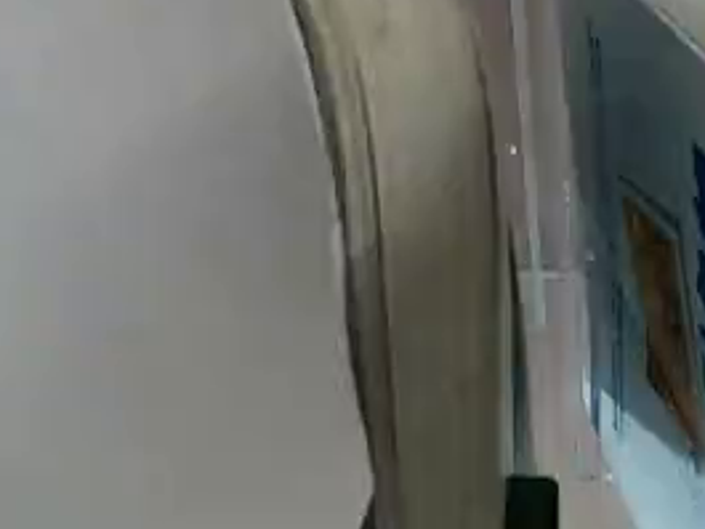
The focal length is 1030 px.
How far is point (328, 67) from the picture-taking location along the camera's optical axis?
115mm

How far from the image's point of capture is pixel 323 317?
450 millimetres

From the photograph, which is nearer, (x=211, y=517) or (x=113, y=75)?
(x=113, y=75)

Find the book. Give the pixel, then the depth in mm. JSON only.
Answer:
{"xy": [371, 206], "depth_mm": 117}

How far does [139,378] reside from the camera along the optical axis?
482 millimetres

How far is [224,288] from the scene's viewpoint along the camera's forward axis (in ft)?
1.472

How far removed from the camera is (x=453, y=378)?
12.3 centimetres

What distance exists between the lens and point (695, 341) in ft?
0.673

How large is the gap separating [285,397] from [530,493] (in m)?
0.339

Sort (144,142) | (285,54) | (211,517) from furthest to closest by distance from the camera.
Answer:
1. (211,517)
2. (144,142)
3. (285,54)

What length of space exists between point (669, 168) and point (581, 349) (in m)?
0.249

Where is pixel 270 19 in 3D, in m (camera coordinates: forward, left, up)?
(0.378, 0.029, 0.089)

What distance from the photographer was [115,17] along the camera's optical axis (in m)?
0.388

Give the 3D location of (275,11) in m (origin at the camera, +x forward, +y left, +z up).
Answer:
(0.377, 0.027, 0.092)

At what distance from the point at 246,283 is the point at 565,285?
0.133 meters

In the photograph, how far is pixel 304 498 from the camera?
0.510 m

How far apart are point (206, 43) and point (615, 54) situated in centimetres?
20.3

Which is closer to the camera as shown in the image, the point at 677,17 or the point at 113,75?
the point at 677,17
